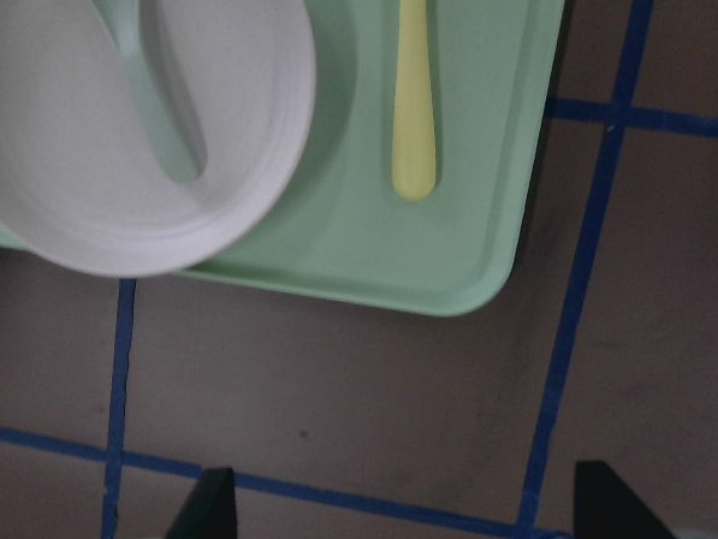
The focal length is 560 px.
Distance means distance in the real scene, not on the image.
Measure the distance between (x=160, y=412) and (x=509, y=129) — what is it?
9.84 inches

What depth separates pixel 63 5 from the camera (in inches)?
11.32

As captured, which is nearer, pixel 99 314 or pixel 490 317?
pixel 490 317

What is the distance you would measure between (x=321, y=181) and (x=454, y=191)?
69 millimetres

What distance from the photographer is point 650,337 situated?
0.290m

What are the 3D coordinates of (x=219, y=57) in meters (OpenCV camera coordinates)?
(-0.070, -0.107, 0.283)

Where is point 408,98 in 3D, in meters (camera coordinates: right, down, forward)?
(0.024, -0.084, 0.276)

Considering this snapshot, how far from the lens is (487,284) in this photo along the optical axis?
283 millimetres

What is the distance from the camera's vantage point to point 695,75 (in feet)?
0.877

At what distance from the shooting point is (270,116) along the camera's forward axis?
0.927 feet

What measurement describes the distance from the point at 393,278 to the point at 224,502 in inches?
6.98

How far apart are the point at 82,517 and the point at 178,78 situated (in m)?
0.272

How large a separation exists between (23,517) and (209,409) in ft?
0.491

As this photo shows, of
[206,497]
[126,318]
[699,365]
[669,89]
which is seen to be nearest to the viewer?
[206,497]

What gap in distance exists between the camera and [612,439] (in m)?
0.302

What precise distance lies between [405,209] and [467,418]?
0.394ft

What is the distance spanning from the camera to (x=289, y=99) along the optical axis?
0.894 ft

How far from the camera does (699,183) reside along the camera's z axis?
275mm

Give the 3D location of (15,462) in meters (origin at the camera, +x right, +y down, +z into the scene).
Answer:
(-0.214, 0.120, 0.343)

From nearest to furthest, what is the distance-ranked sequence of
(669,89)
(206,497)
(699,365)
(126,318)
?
(206,497) < (669,89) < (699,365) < (126,318)

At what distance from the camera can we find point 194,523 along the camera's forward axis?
0.382 feet

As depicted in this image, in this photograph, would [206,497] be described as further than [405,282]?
No
